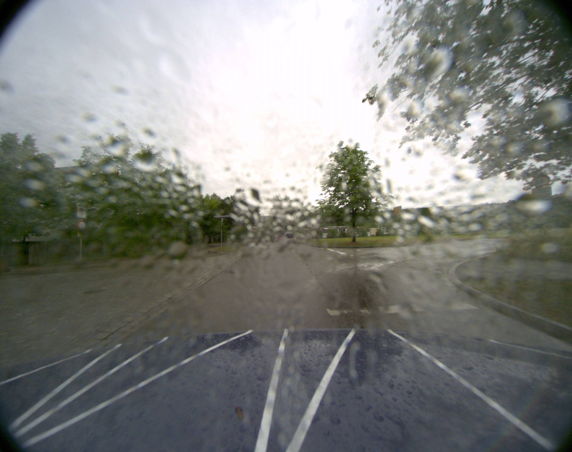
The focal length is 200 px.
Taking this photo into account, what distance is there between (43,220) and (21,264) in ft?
13.2

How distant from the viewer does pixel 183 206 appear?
19606 mm

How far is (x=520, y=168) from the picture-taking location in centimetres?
455

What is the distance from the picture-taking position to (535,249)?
8.37 m

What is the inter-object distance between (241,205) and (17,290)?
1830 centimetres

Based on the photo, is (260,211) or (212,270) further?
(260,211)

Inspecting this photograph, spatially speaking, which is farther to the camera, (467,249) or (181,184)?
(181,184)

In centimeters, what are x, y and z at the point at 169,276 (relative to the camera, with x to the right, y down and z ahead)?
(-449, 184, 770)

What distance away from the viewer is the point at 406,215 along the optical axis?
15071 millimetres

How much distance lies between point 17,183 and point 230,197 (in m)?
16.4

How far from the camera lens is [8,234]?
1357cm

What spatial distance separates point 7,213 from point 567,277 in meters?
27.3

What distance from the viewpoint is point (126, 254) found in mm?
14531

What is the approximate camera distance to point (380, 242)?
19064mm

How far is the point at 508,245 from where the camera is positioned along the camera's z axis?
8.13 meters

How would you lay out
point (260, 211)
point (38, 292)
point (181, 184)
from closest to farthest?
point (38, 292) → point (181, 184) → point (260, 211)

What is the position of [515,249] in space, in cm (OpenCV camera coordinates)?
(965, 91, 850)

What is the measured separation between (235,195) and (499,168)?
23.3 metres

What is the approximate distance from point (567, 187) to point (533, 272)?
10.9 feet

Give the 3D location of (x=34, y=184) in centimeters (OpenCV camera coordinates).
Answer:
(-1849, -319, 1469)

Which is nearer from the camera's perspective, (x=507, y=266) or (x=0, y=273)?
(x=507, y=266)

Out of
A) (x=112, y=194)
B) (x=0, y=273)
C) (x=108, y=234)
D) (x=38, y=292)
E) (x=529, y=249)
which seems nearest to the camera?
(x=38, y=292)

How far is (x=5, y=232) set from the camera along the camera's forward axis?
13637mm
